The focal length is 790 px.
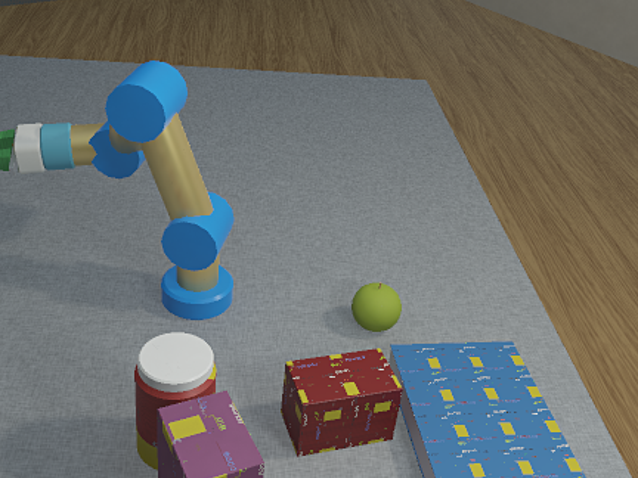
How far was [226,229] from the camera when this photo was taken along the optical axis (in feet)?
3.422

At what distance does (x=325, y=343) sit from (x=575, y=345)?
1224 millimetres

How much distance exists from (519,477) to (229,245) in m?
0.566

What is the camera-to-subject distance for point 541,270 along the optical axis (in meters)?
2.358

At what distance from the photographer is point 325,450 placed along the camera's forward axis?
0.901 meters

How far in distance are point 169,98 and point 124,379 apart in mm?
346

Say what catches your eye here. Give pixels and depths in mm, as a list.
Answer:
- book (486, 435): 900 mm

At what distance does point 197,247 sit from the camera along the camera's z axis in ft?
3.309

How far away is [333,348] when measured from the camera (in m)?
1.050

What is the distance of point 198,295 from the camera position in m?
1.059

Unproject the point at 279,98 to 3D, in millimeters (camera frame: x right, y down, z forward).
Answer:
(-86, -310, 1720)

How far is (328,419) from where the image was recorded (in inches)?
34.39

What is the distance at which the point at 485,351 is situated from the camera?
1.021 metres

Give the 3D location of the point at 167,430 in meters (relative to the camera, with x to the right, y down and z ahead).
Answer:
(-0.132, 0.166, 0.693)
